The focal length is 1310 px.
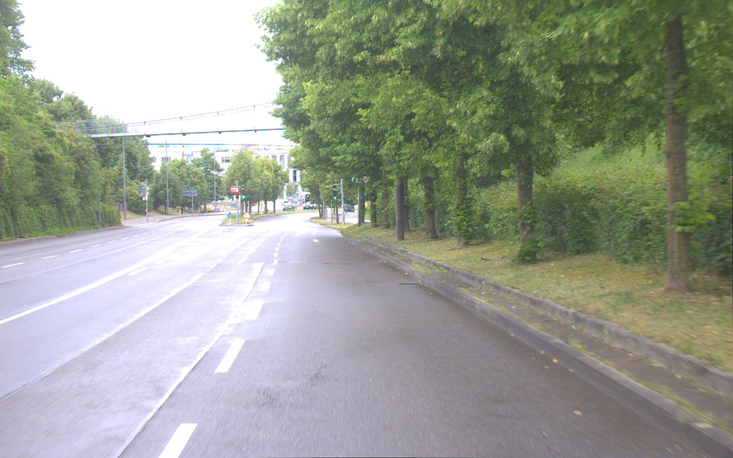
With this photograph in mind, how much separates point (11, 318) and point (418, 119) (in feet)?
76.9

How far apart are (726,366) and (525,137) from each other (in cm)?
1234

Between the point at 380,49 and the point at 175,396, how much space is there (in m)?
13.6

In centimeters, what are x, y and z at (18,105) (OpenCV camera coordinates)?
(-1698, -578, 6419)

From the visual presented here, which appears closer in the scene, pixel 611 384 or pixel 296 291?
pixel 611 384

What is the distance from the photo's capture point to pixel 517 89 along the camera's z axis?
21.8m

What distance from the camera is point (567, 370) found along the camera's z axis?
1246cm

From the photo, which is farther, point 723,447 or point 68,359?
point 68,359

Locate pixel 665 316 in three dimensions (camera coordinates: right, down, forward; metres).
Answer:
(3.05, 0.92, 13.23)

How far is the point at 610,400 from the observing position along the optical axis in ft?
34.7

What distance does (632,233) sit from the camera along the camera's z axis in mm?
19500

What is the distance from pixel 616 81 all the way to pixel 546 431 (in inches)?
560

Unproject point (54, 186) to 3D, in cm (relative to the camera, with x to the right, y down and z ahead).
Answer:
(-1555, -188, 6574)

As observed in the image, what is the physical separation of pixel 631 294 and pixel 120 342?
5.96m

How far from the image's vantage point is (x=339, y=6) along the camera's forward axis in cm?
2427

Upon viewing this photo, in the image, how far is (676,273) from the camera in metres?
17.5

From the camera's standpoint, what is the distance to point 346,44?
22588 mm

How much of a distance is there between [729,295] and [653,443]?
5.98 meters

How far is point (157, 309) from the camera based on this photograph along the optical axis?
64.2 feet

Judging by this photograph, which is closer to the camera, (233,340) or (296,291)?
(233,340)

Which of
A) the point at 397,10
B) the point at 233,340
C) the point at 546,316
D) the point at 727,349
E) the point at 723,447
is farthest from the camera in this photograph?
the point at 397,10

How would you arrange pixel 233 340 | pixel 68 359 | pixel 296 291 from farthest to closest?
pixel 296 291, pixel 233 340, pixel 68 359

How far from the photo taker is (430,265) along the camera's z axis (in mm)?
30019
